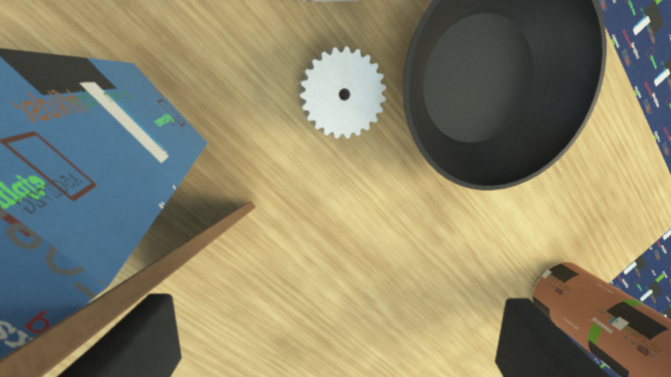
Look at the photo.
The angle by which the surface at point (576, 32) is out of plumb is 35°.
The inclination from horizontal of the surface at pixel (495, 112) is 0°.
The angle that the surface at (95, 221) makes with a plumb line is 0°.
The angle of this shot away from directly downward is 21°.
